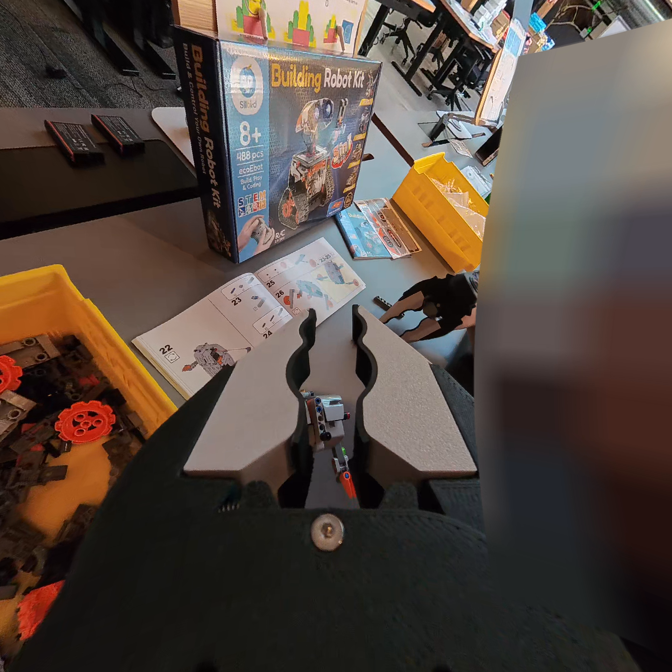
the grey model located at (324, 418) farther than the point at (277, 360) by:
166 mm.
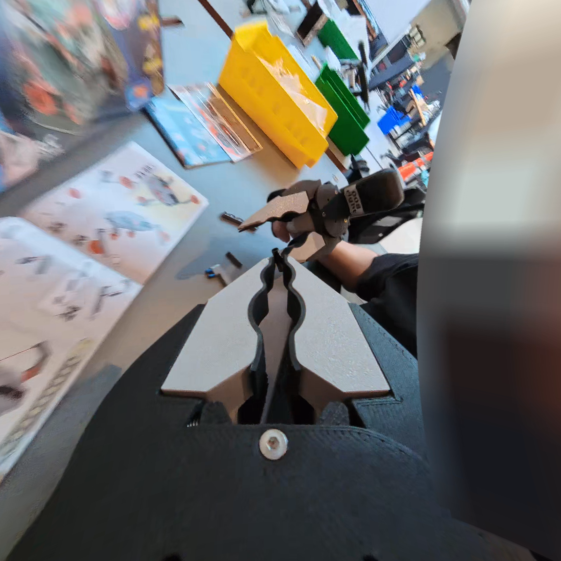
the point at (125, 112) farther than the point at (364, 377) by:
244 mm.
